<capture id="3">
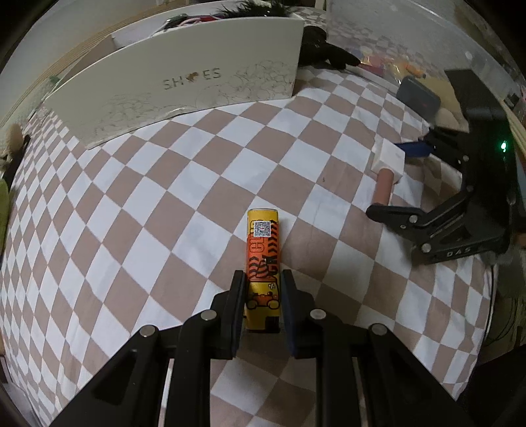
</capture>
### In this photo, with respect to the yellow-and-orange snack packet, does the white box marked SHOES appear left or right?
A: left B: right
A

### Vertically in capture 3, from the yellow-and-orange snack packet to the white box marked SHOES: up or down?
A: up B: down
A

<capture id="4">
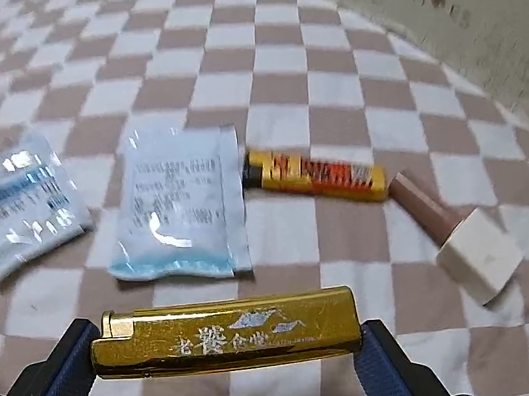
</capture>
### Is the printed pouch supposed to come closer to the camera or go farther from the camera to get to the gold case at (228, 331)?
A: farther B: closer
B

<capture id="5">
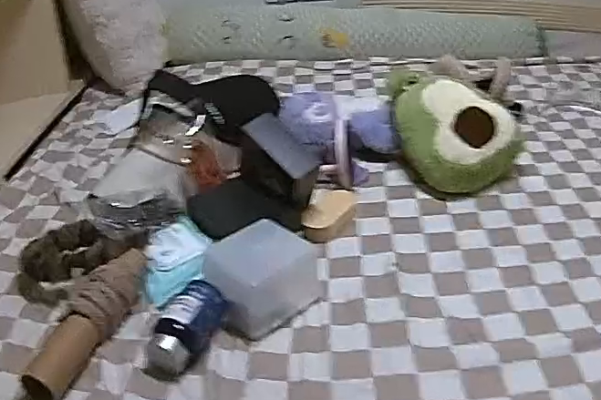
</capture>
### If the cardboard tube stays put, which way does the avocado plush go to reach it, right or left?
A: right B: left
B

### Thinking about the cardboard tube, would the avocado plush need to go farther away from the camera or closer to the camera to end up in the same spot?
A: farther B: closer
B

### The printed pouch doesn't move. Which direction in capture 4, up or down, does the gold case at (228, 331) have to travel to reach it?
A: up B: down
A

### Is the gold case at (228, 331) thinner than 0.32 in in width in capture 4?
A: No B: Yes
A

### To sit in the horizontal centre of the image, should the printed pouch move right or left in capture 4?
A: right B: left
A

